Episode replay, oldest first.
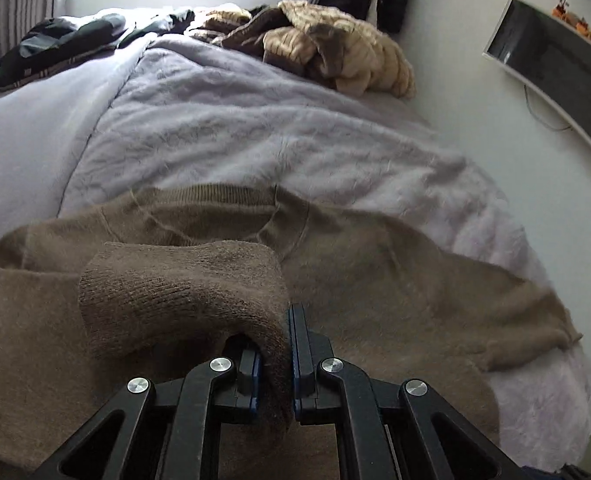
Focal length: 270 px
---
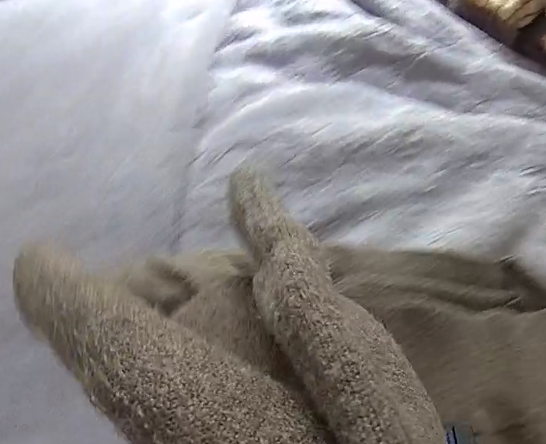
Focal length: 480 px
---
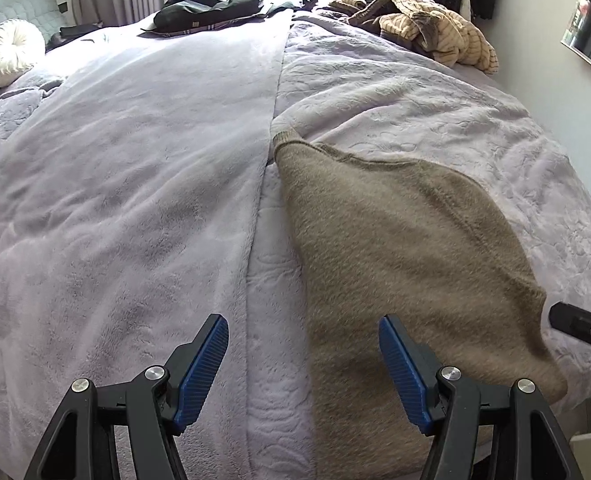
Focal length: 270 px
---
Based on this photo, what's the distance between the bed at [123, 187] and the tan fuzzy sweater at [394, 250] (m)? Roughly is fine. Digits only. 0.27
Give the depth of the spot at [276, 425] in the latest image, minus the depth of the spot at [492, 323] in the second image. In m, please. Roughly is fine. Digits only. -0.11
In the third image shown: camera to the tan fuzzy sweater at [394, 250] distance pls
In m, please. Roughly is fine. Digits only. 0.19
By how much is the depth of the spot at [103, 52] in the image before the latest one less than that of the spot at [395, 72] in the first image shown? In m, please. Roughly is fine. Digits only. 0.16
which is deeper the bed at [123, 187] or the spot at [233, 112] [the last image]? spot at [233, 112]
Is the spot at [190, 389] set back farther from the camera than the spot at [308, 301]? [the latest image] no
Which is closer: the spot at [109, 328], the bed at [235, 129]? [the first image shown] spot at [109, 328]
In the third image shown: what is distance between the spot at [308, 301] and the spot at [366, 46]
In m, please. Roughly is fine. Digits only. 0.62
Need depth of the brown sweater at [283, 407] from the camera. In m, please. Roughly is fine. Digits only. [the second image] 0.07
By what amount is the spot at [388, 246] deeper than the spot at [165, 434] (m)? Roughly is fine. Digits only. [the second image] 0.21
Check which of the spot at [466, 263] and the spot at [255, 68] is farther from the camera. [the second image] spot at [255, 68]
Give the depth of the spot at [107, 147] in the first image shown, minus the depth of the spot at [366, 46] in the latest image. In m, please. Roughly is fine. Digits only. -0.30
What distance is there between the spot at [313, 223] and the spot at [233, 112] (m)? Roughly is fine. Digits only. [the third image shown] 0.25
